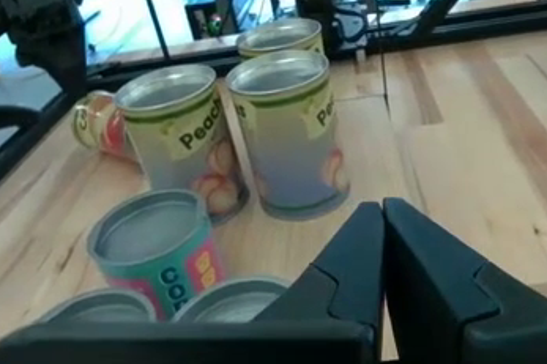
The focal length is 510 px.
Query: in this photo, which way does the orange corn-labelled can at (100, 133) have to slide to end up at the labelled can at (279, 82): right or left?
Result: Right.
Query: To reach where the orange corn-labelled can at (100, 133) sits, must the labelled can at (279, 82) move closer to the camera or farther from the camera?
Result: Farther.
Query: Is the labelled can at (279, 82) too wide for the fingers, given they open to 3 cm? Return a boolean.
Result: True
